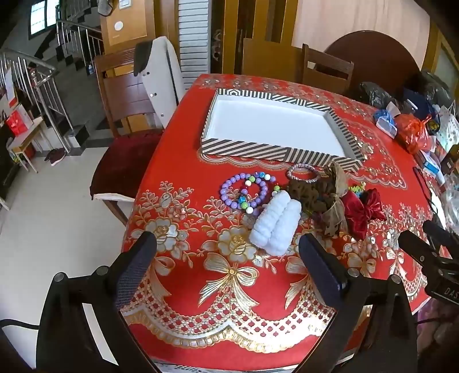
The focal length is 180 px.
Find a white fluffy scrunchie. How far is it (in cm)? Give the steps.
Pixel: (276, 224)
Edges: (261, 212), (294, 233)
Apparent size = √((294 − 261)² + (233 − 212)²) = 39 px
Actual size ≈ 4.7 cm
Depth = focal length × actual size ÷ apparent size = 180 × 4.7 ÷ 39 = 21.7 cm
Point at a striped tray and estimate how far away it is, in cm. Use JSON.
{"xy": [211, 145], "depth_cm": 29.3}
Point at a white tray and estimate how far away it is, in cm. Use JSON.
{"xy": [246, 123], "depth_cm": 37.4}
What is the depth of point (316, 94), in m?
0.563
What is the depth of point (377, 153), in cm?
37.2
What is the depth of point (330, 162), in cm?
29.3
